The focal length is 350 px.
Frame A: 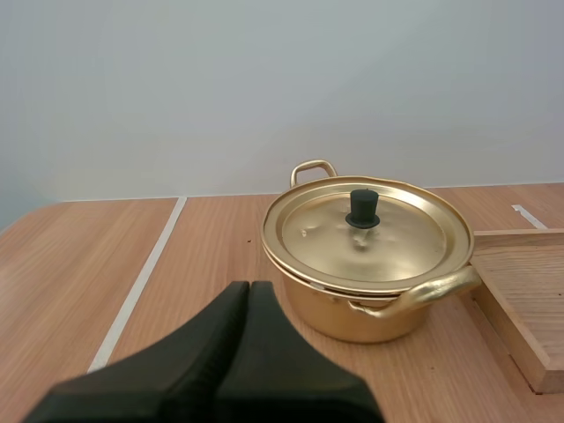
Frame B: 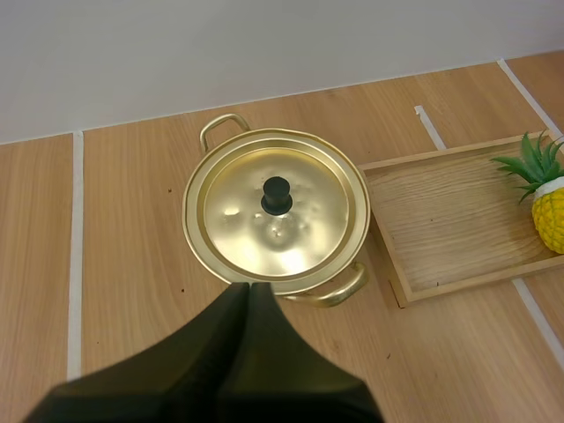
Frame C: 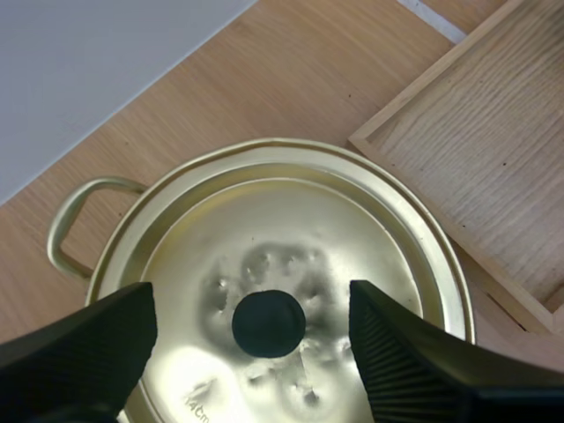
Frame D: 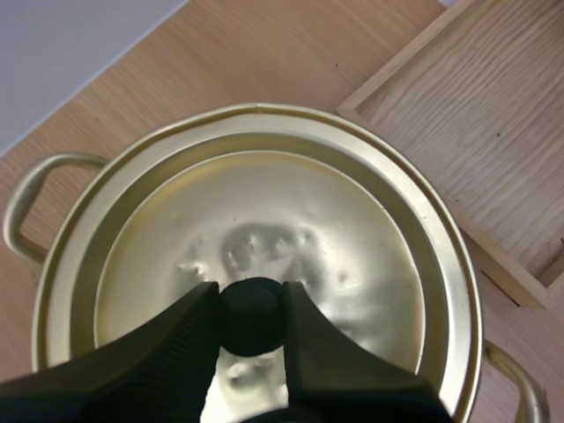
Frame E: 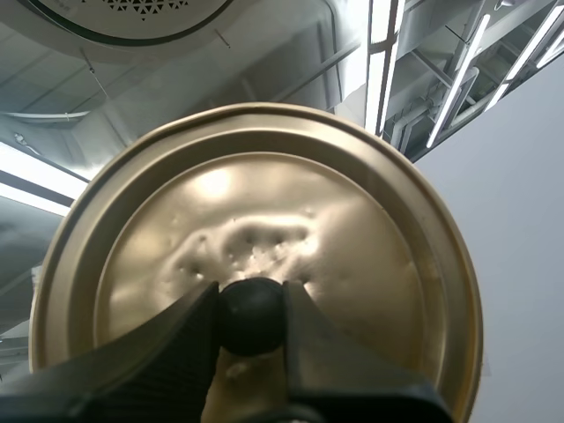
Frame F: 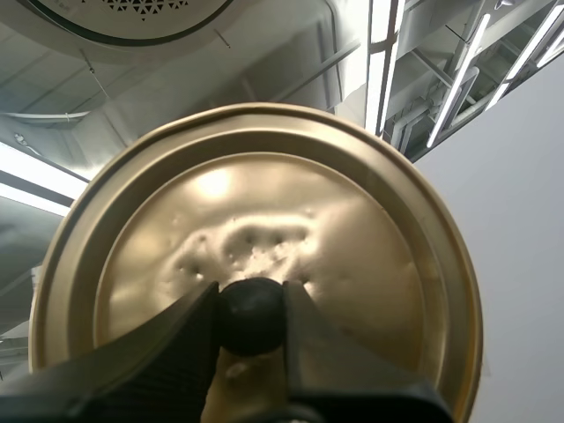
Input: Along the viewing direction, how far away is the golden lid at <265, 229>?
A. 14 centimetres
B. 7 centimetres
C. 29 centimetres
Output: A.
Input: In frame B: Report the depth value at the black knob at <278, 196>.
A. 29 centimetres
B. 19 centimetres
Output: A.
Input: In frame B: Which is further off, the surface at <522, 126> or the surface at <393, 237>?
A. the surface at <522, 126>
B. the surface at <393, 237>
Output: A.
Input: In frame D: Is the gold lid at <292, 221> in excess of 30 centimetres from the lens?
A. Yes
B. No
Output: B.
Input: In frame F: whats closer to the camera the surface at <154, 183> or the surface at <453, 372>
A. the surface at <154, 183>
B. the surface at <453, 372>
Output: B.
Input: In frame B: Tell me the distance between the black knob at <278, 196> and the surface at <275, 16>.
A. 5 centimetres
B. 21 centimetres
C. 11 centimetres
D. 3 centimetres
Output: B.
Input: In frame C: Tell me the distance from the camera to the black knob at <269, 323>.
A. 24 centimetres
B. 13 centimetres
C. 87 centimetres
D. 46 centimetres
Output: B.
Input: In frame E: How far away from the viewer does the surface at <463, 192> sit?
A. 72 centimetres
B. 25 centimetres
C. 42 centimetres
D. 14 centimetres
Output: A.
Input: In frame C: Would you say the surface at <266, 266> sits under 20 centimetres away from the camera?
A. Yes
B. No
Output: A.
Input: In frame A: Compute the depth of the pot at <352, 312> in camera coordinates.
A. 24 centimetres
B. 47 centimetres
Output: A.
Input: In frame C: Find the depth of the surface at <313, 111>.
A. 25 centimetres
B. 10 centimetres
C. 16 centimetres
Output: A.
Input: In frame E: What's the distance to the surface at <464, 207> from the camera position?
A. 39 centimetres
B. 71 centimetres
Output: B.
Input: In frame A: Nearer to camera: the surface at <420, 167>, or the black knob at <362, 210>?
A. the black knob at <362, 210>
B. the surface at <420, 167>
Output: A.
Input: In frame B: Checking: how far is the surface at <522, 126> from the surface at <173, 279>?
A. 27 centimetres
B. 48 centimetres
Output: B.
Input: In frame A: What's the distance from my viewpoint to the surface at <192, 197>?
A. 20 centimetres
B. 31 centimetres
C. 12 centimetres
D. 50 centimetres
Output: D.
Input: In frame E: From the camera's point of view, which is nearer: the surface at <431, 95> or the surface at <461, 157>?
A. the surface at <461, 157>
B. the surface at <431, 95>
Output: A.
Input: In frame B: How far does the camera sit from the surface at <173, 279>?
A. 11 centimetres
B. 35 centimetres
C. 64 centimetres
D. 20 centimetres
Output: B.
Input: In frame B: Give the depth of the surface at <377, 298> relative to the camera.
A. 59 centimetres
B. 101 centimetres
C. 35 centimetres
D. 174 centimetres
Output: C.
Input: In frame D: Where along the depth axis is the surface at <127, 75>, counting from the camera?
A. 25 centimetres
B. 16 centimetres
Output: A.
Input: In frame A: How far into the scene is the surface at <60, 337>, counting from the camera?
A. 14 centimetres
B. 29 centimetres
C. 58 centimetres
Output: B.
